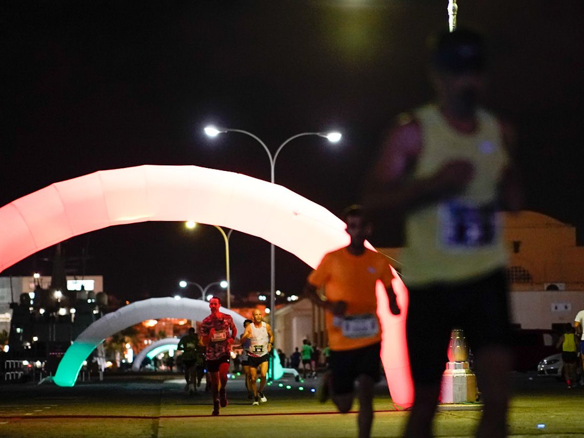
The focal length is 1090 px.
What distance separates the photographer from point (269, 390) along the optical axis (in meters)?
26.0

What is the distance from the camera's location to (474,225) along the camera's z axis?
472cm

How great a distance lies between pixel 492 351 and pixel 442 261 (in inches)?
17.2

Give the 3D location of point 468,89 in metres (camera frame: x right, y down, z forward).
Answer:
(0.78, -0.57, 4.81)

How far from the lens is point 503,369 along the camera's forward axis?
456cm

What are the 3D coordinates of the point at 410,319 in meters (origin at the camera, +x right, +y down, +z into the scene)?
(0.52, 0.44, 4.72)

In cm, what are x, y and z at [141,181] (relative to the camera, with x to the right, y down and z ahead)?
(-252, -63, 1812)

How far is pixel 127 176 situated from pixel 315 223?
129 inches

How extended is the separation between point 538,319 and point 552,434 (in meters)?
64.5

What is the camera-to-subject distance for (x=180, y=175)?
18295mm

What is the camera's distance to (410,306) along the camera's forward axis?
4.73 metres

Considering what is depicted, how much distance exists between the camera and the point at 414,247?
482cm

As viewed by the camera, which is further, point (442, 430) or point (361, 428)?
point (442, 430)

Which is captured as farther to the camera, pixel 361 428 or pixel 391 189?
pixel 361 428

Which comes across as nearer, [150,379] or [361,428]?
[361,428]

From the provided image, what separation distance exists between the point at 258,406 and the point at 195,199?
11.8ft

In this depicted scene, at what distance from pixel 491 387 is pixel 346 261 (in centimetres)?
311

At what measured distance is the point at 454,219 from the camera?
4.72 metres

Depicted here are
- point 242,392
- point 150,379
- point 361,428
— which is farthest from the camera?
point 150,379

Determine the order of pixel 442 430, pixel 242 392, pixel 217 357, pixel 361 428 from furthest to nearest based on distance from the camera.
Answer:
pixel 242 392, pixel 217 357, pixel 442 430, pixel 361 428

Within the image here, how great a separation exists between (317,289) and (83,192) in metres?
10.8

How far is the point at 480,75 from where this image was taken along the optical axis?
15.6 ft

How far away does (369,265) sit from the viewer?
763cm
